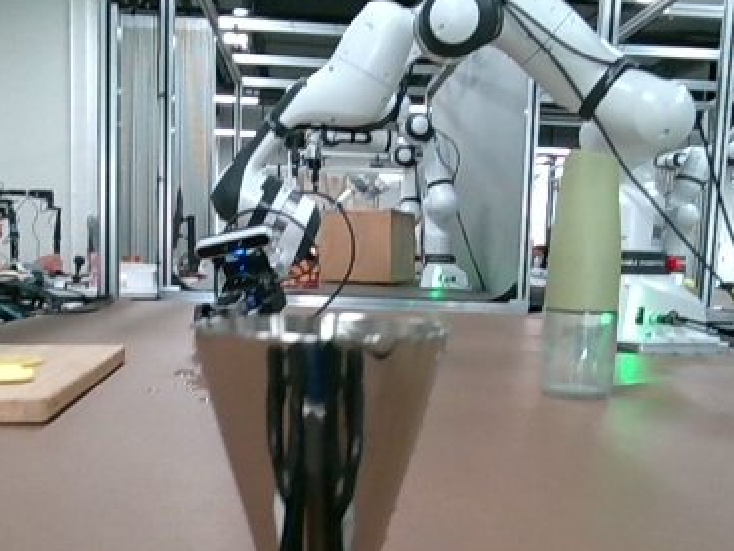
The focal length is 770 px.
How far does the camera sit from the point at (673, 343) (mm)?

1144 mm

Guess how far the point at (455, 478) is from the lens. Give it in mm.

447 mm

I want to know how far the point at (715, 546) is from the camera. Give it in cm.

34.9 cm

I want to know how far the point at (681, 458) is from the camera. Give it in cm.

51.2 cm

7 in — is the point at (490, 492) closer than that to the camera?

nope

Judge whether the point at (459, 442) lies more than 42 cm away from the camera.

yep

